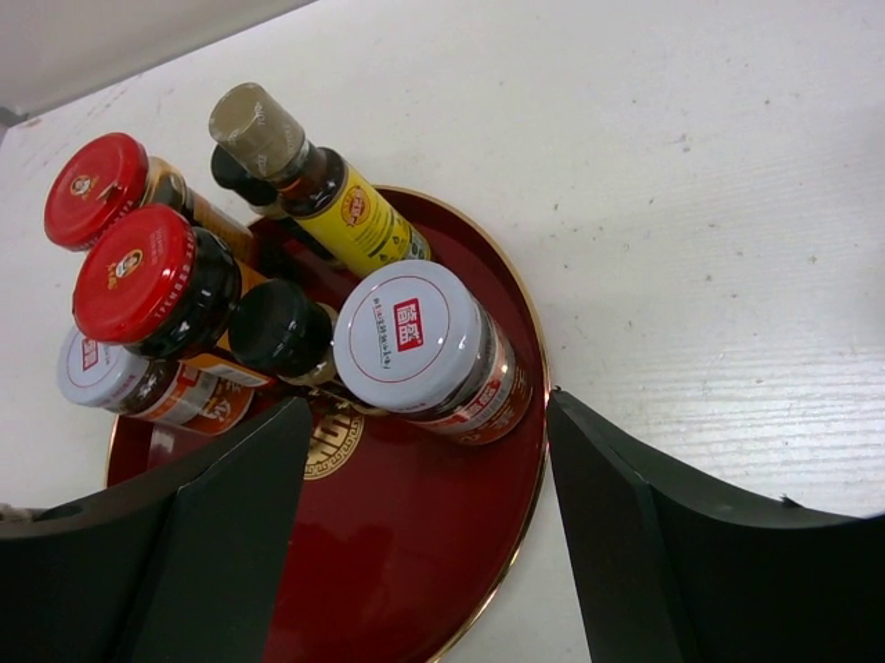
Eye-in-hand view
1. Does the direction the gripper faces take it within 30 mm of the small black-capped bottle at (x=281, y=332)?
no
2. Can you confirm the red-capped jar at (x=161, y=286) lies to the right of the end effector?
no
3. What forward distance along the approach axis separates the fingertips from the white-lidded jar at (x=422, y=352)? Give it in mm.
46 mm
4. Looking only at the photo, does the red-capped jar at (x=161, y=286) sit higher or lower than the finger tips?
higher
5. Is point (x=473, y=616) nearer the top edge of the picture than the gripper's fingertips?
no
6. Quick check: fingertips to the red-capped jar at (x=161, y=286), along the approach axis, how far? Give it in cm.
7.7 cm
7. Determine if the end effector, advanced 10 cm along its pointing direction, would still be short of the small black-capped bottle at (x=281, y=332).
no
